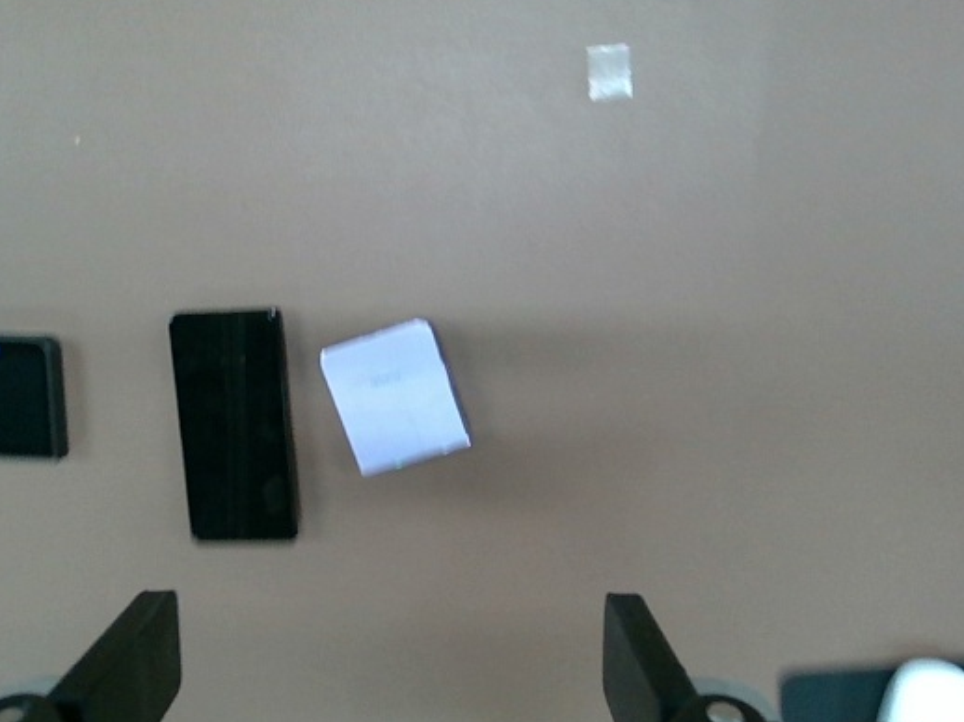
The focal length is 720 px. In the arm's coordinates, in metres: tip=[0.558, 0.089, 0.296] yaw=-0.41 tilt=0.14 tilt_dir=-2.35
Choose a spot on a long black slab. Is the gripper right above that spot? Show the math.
Long black slab: at (233, 423)
Where the gripper would land: (444, 333)
Gap right in the image ≈ -0.137 m
Gap up in the image ≈ -0.054 m
Image right, in the arm's axes = (cos(yaw), sin(yaw)) = (cos(-0.41), sin(-0.41)) = (0.917, -0.399)
Image up, in the arm's axes = (-sin(yaw), cos(yaw)) = (0.399, 0.917)
Move = gap right × image right + gap up × image up = -0.137 × (0.917, -0.399) + (-0.054) × (0.399, 0.917) = (-0.147, 0.005) m
Goal = tip + move = (0.558, 0.089) + (-0.147, 0.005) = (0.411, 0.094) m
Distance to move = √((-0.147)² + 0.005²) = 0.147 m
Lined up (within 0.02 m)? 0.147 ≥ 0.02, so no
